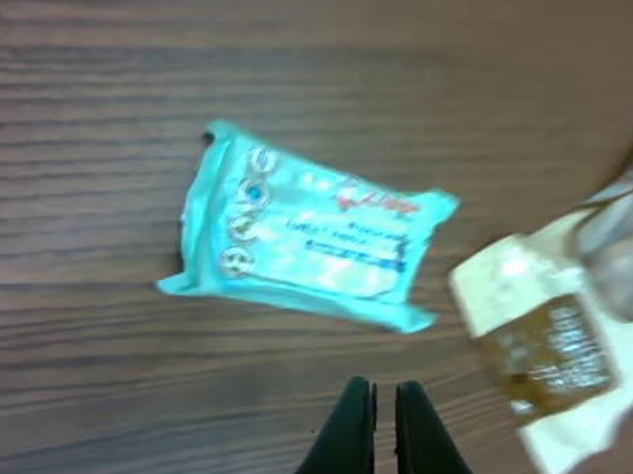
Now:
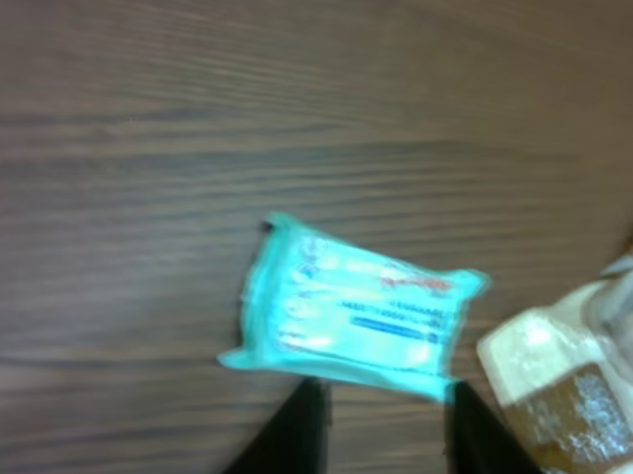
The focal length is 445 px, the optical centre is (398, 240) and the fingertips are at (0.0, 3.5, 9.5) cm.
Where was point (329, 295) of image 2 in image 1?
[280, 215]
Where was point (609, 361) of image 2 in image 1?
[587, 293]
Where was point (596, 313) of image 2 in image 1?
[578, 243]
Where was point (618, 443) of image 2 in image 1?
[589, 375]
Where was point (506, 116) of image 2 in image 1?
[491, 25]
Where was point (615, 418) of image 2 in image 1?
[589, 351]
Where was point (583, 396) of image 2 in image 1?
[557, 329]
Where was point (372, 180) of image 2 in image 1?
[334, 90]
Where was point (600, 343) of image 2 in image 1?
[580, 275]
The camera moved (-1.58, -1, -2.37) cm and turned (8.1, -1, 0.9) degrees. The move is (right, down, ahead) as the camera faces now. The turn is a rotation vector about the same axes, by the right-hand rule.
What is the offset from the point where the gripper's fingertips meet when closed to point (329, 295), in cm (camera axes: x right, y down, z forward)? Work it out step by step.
Match in image 1: (280, 215)
Lens distortion: small
Corrected for the turn = (280, 215) rotated by (-8.1, 1, -0.9) degrees = (288, 280)
Parallax in x = 288 - 329 = -41 px
Pixels from centre = 288 - 398 = -110 px
Depth = (focal length * move right - pixels from centre * move ahead) / parallax = (445 * (-1.58) - (-110) * (-2.37)) / (-41) = (-703.1 - 260.7) / (-41) = -963.8 / (-41) = 23.5 cm
Right of the camera = (x - centre x) * depth / focal length = (329 - 398) * 23.5 / 445 = -3.6 cm
Down from the camera = (y - centre y) * depth / focal length = (295 - 240) * 23.5 / 445 = 2.9 cm
From the fingertips = (right, down, depth) - fingertips = (-3.6, 2.9, 23.5) - (0.0, 3.5, 9.5) = (-3.6, -0.6, 14.0) cm
Between the fingers? no
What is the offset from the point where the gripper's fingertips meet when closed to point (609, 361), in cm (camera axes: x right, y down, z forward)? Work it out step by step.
Match in image 1: (587, 293)
Lens distortion: small
Corrected for the turn = (587, 293) rotated by (-8.1, 1, -0.9) degrees = (603, 356)
Parallax in x = 603 - 609 = -6 px, too small to triangulate
Depth by eye ~ 28.2 cm
Right of the camera ~ 13.5 cm
Down from the camera ~ 7.8 cm
From the fingertips = (right, down, depth) - fingertips = (13.5, 7.8, 28.2) - (0.0, 3.5, 9.5) = (13.5, 4.3, 18.7) cm
Between the fingers? no
